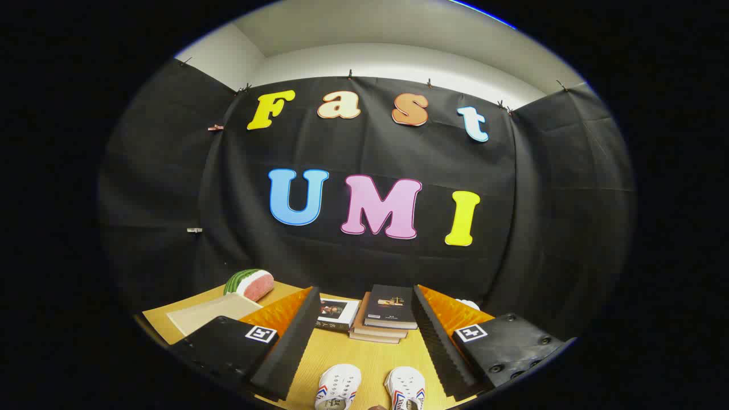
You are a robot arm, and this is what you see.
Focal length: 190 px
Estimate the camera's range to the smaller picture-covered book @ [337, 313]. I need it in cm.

Somewhere near 54.3 centimeters.

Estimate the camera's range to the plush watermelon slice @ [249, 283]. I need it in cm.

Somewhere near 56.4 centimeters.

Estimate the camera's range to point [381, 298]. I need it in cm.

Somewhere near 60.5 centimeters.

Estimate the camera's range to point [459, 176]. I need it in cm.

Somewhere near 87.2 centimeters.

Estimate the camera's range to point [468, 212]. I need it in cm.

Somewhere near 87.7 centimeters.

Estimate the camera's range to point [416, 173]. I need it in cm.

Somewhere near 88.4 centimeters.

